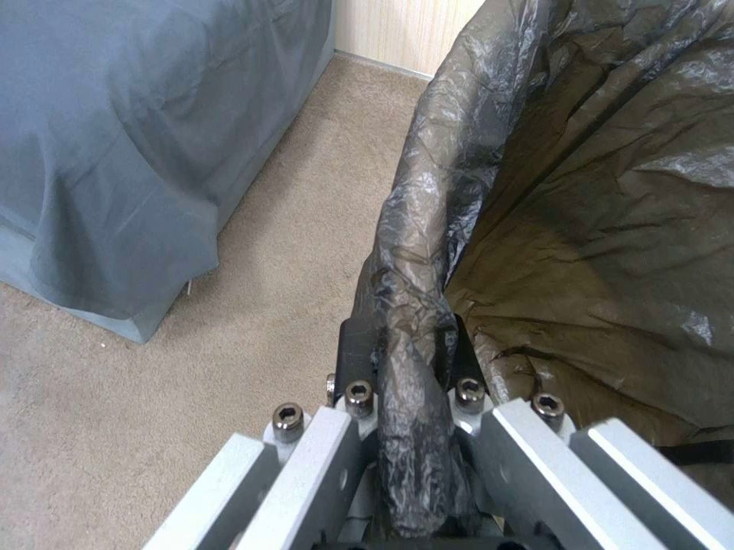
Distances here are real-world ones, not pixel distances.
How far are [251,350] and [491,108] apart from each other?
501mm

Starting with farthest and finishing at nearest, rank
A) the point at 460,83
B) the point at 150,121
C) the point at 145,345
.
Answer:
1. the point at 145,345
2. the point at 150,121
3. the point at 460,83

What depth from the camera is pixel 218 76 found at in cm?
48.0

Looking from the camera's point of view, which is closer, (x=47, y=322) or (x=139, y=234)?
(x=139, y=234)

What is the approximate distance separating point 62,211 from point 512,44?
0.401m

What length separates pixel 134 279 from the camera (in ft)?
1.393

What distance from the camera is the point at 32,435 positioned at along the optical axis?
19.41 inches

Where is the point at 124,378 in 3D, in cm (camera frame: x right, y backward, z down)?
(-35.0, -53.8, 11.0)

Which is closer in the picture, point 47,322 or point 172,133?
point 172,133

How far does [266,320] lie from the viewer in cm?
60.2

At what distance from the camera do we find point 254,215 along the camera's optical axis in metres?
0.706

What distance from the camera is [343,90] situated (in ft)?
3.026

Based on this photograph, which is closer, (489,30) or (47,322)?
(489,30)

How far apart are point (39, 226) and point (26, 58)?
122mm

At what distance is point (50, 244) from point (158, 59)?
7.02 inches

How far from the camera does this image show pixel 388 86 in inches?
37.37

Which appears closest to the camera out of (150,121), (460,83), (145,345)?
(460,83)

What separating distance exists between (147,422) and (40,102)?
32.1 cm

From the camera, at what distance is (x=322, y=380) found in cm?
55.8

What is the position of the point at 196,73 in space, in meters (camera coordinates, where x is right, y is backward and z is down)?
(-0.202, -0.445, -0.184)

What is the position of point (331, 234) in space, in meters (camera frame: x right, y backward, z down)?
(-0.063, -0.698, -0.060)

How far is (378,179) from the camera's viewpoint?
0.779 m

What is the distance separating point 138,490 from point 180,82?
38.0cm
